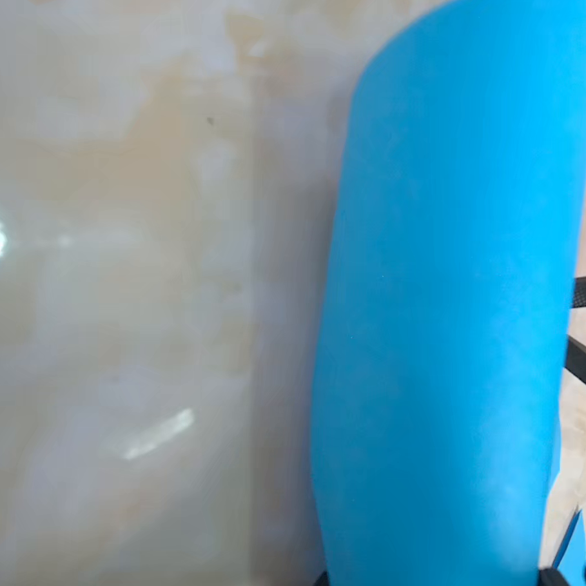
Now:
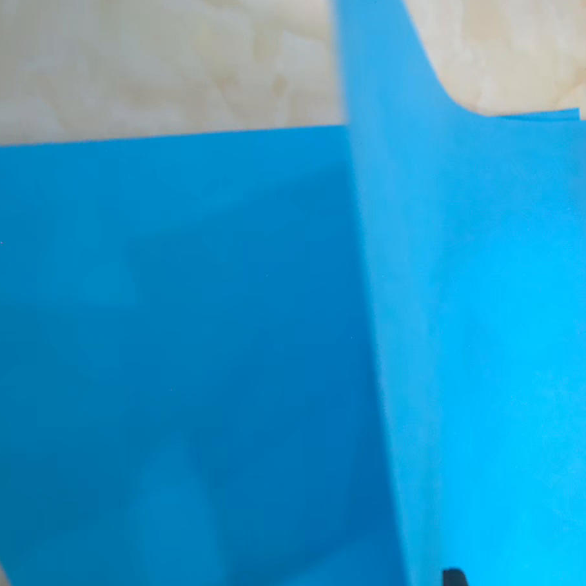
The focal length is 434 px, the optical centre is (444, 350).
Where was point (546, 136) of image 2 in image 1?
[571, 535]
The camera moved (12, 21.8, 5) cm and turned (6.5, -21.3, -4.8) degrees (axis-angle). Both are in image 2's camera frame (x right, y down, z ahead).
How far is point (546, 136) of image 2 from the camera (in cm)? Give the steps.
Same point in image 1: (571, 535)
Lens distortion: small, but non-square pixels can throw off triangulation
Depth: about 15.9 cm
